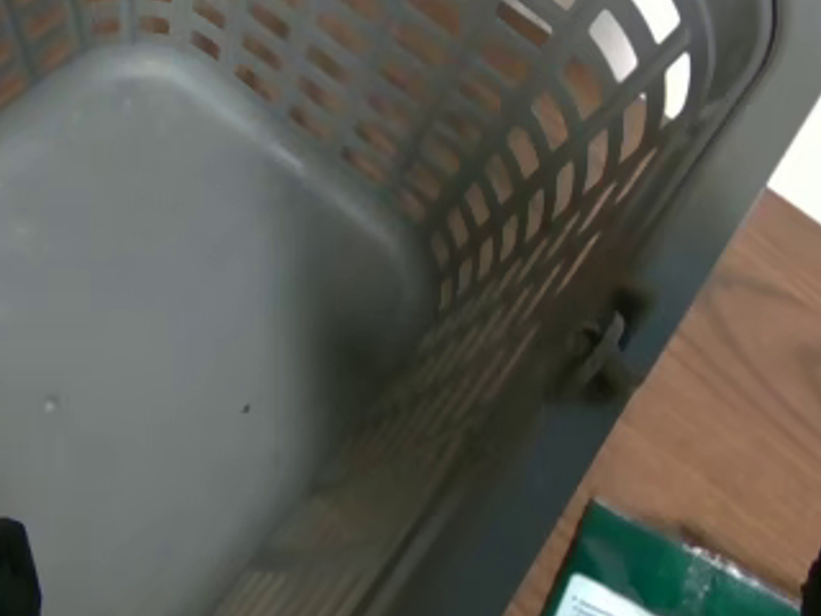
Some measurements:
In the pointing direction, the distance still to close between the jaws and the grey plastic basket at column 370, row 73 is 12.5 inches.
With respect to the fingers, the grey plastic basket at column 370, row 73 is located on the left.
